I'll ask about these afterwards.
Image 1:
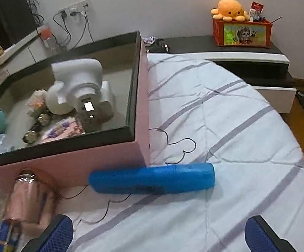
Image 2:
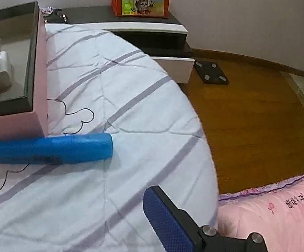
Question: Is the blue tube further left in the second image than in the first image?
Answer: Yes

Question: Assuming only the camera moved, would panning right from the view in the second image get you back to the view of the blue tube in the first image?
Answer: No

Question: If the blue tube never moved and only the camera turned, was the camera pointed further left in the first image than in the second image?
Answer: Yes

